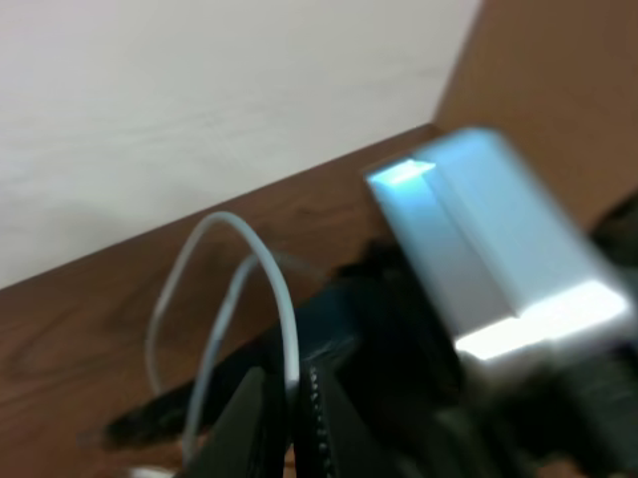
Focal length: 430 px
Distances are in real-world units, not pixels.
The distance from the spot at pixel (144, 420) to the spot at pixel (177, 252) is 45.9 cm.
A string stretched from the spot at pixel (164, 85) to the spot at pixel (414, 393) would measure 42.3 cm.
Seen from the camera, the spot at pixel (285, 211) lies at a depth of 64.2 cm.
